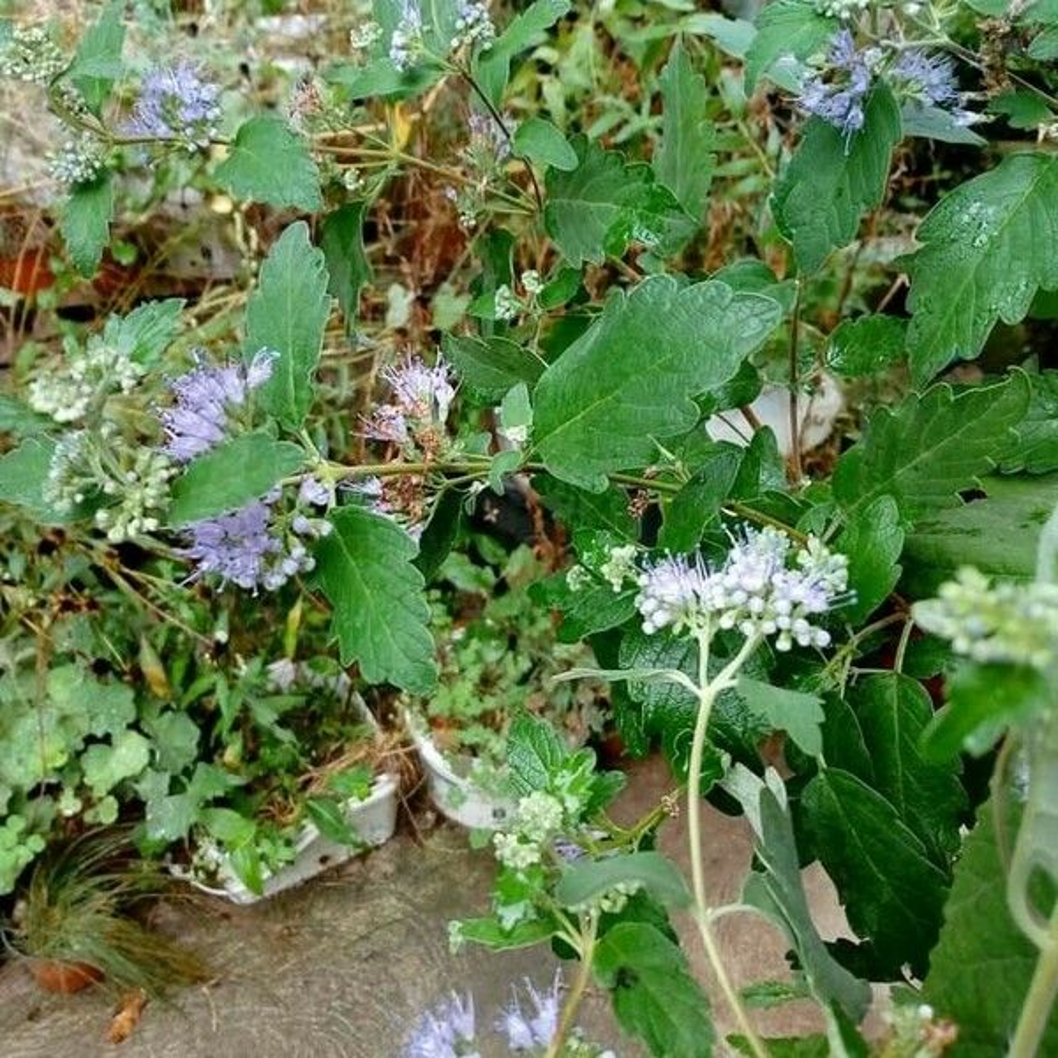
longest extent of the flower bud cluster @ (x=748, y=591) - 48 millimetres
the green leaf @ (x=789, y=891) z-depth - 396 millimetres
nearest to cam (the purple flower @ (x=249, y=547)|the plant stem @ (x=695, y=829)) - the plant stem
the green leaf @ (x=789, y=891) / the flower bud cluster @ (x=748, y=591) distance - 68 millimetres
